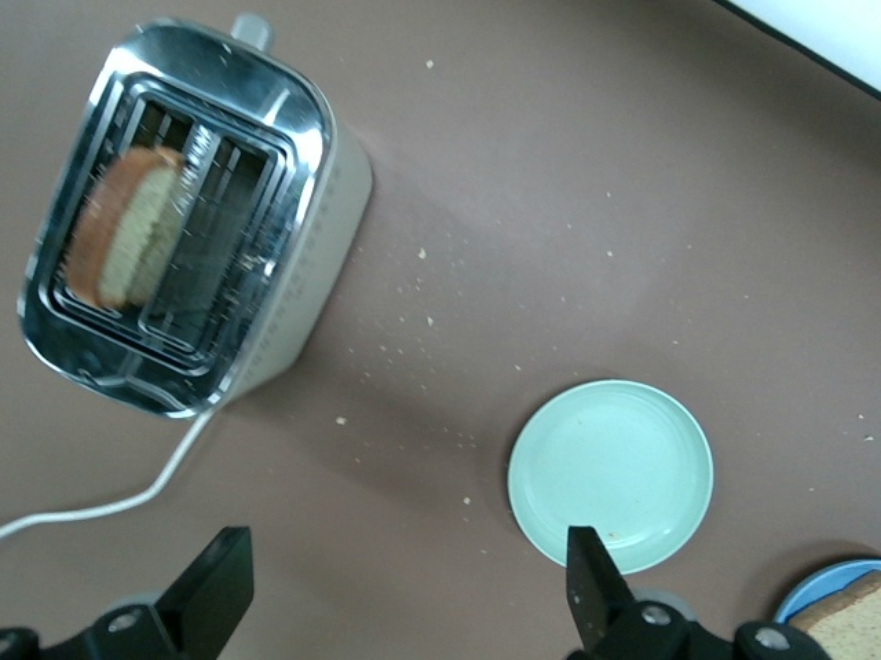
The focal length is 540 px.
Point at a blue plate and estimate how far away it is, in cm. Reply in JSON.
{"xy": [613, 459], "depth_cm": 53.5}
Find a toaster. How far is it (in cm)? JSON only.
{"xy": [280, 178], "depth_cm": 33.4}
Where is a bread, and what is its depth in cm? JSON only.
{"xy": [127, 230], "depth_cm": 30.6}
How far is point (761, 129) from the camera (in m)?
0.501
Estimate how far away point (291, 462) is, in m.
0.544
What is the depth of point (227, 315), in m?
0.345
